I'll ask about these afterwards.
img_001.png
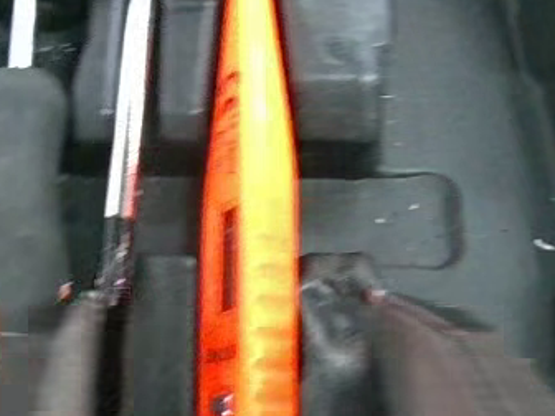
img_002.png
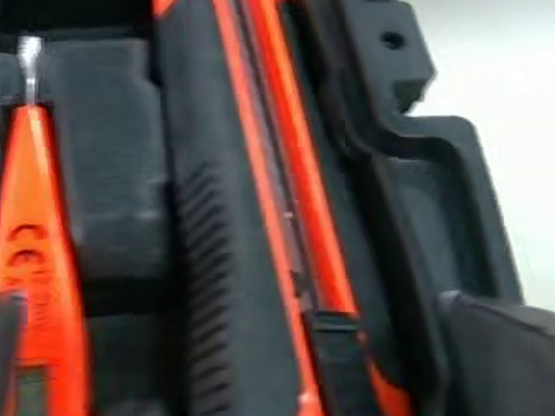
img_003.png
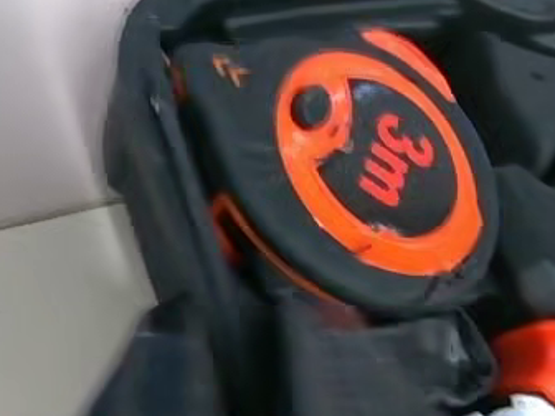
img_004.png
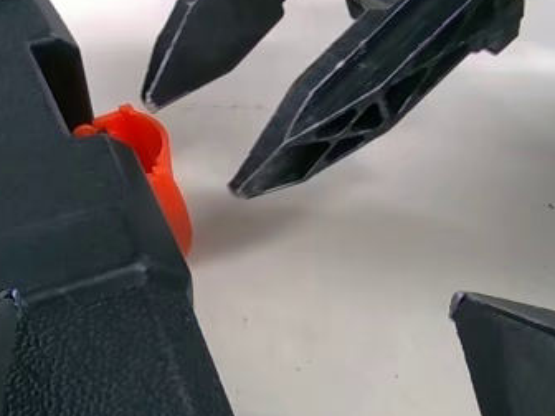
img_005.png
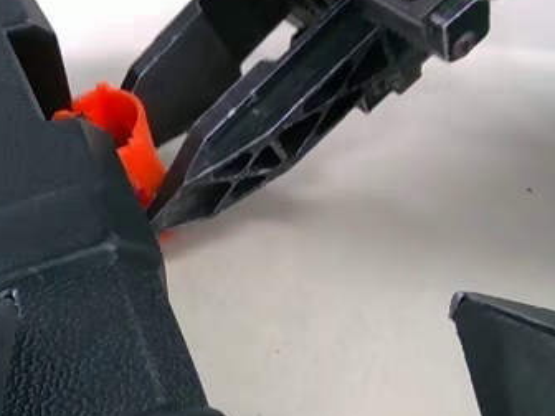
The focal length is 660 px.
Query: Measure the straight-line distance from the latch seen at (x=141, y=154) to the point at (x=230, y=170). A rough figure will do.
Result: 1 inch
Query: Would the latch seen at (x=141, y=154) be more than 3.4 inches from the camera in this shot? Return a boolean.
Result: True
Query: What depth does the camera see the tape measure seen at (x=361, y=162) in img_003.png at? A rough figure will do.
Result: 5 inches
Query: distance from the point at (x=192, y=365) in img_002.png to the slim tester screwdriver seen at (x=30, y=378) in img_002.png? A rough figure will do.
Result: 1 inch
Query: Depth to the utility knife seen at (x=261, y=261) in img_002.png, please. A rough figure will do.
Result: 4 inches
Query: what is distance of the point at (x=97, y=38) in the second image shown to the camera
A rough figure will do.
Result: 6 inches
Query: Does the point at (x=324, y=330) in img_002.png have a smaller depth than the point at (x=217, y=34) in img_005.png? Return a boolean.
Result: True
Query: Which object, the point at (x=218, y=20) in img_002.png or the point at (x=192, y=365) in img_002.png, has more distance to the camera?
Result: The point at (x=218, y=20) in img_002.png
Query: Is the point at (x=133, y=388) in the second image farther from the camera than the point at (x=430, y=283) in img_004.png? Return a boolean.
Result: False
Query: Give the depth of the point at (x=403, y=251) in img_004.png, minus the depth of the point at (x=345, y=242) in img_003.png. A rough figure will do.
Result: 4 inches
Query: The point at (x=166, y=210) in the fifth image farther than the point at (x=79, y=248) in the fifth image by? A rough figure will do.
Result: 2 inches
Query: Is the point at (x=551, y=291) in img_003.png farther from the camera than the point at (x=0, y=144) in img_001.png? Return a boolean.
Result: True
